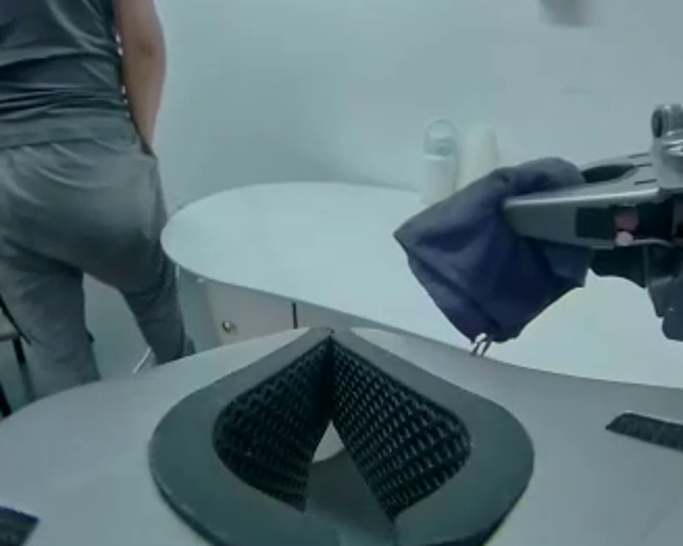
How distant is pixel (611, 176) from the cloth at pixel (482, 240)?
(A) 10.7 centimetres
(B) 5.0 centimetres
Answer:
(A) 10.7 centimetres
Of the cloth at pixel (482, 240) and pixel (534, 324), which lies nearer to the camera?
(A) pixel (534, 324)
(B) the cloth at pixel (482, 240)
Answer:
(B) the cloth at pixel (482, 240)
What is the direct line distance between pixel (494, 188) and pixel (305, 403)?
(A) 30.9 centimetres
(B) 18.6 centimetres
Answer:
(B) 18.6 centimetres
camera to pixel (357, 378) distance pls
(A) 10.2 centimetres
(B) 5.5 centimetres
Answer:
(A) 10.2 centimetres
